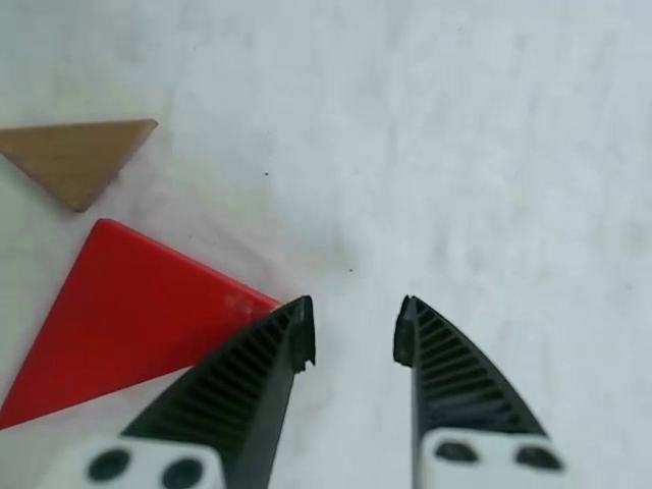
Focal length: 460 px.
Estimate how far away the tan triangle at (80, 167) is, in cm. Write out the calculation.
True size ≈ 2.7 cm
Edges: (78, 124), (83, 211)
Apparent size = √((83 − 78)² + (211 − 124)²) = 87 px
Depth = focal length × true size / apparent size = 460 × 2.7 / 87 = 14.3 cm
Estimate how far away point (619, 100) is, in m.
0.17
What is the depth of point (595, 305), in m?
0.16
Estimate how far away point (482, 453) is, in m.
0.07
